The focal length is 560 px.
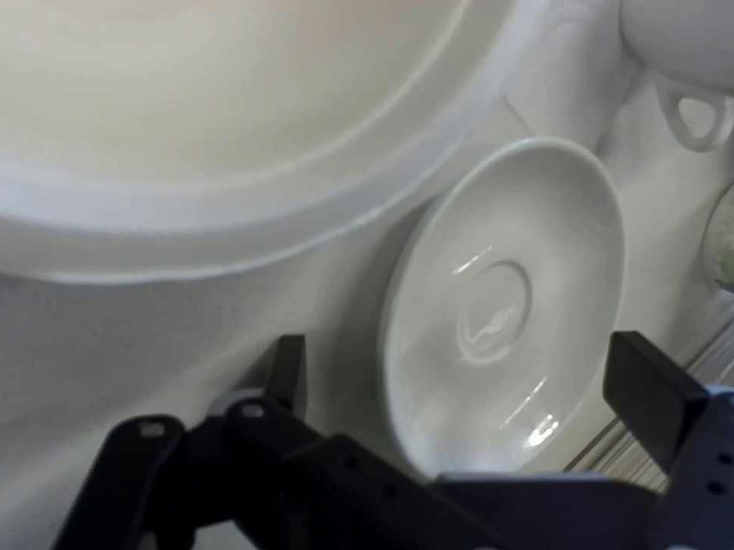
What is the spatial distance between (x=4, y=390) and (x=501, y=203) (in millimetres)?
150

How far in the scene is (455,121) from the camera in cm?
10.9

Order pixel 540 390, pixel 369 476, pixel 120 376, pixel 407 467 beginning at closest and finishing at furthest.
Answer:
1. pixel 369 476
2. pixel 120 376
3. pixel 407 467
4. pixel 540 390

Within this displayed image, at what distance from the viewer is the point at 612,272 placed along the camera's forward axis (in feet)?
0.720

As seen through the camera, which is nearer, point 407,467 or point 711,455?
point 711,455

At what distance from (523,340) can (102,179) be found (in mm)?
175

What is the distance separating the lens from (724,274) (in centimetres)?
30.1

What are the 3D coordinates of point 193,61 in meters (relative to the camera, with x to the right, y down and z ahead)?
(-0.037, -0.045, 0.119)

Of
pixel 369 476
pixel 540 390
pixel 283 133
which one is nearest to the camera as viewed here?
pixel 369 476

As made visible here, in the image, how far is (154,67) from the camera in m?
0.114

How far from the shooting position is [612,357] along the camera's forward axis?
159 mm

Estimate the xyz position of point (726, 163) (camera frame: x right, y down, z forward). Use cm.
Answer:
(18.7, -5.8, 29.7)

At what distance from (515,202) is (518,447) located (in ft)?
0.315

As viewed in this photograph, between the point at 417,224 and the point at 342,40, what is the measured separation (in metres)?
0.058

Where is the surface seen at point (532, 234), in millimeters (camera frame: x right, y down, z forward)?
(60, -15, 205)

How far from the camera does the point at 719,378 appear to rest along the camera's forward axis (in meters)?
0.311

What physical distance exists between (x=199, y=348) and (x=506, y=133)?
12.2 centimetres

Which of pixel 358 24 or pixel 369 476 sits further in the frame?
pixel 358 24

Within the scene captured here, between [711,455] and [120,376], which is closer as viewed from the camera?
[711,455]

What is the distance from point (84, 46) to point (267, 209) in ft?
0.175

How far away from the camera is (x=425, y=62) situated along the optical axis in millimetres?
114

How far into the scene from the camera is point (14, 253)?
6.8 centimetres

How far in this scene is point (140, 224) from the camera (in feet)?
0.255
